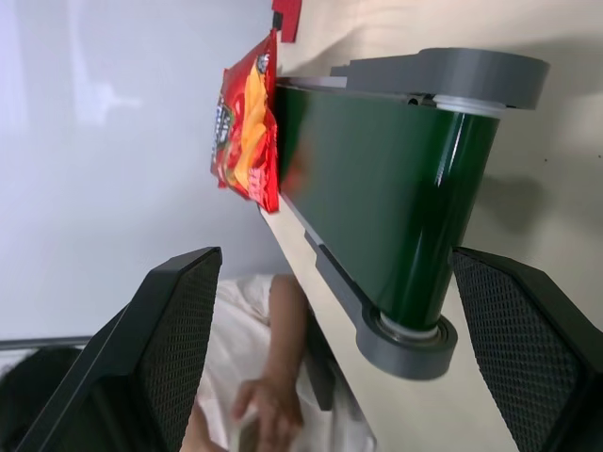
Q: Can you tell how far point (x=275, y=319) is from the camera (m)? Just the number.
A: 0.706
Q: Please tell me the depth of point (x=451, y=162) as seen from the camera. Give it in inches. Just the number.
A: 4.3
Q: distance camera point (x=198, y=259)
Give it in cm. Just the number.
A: 9.1
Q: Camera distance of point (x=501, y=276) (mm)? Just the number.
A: 77
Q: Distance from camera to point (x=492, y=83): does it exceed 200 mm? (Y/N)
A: N.
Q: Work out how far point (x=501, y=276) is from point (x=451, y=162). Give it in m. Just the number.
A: 0.042
